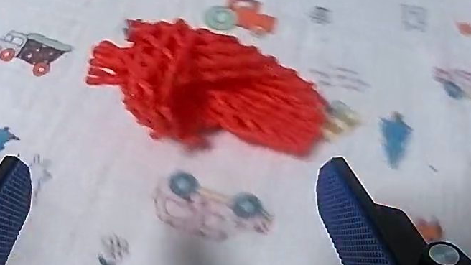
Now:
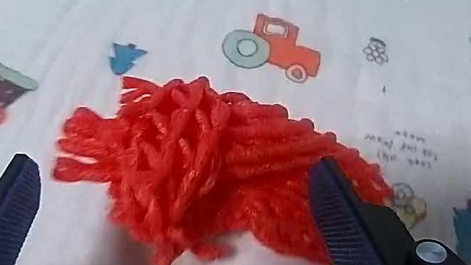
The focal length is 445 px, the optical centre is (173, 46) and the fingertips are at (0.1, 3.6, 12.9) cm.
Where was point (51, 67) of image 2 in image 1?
[81, 36]
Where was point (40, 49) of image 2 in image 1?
[72, 25]
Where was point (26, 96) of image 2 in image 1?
[64, 55]
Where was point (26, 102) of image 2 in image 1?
[64, 59]
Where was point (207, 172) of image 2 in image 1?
[184, 67]
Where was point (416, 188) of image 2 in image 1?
[350, 104]
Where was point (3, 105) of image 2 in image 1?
[47, 62]
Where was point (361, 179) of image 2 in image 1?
[297, 86]
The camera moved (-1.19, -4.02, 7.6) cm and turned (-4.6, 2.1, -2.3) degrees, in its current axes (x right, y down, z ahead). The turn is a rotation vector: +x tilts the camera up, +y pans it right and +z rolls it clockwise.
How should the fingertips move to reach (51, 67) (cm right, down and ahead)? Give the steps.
Match in image 1: (81, 36)
Lens distortion: small
Corrected for the turn = (81, 36) rotated by (4.6, -2.1, 2.3) degrees = (65, -4)
Parallax in y = -4 - 67 = -71 px
Pixels from centre = -4 - 46 = -50 px
Depth = (focal length · move down - pixels from centre · move ahead) / parallax = (445 · (-4.02) - (-50) · 7.6) / (-71) = (-1788.9 - (-380)) / (-71) = -1408.9 / (-71) = 19.8 cm
Right of the camera ≈ -5.6 cm
Down from the camera ≈ 1.0 cm
Offset = (right, down, depth) - fingertips = (-5.6, 1.0, 19.8) - (0.1, 3.6, 12.9) = (-5.7, -2.6, 6.9) cm
Would the fingertips close on that exact spot? no
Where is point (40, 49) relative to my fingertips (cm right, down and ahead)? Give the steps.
Match in image 1: (72, 25)
Lens distortion: small
Corrected for the turn = (72, 25) rotated by (4.6, -2.1, 2.3) degrees = (56, -16)
Parallax in y = -16 - 49 = -65 px
Pixels from centre = -16 - 46 = -62 px
Depth = (focal length · move down - pixels from centre · move ahead) / parallax = (445 · (-4.02) - (-62) · 7.6) / (-65) = (-1788.9 - (-471.2)) / (-65) = -1317.7 / (-65) = 20.3 cm
Right of the camera ≈ -6.3 cm
Down from the camera ≈ 0.1 cm
Offset = (right, down, depth) - fingertips = (-6.3, 0.1, 20.3) - (0.1, 3.6, 12.9) = (-6.4, -3.5, 7.4) cm
Would the fingertips close on that exact spot? no
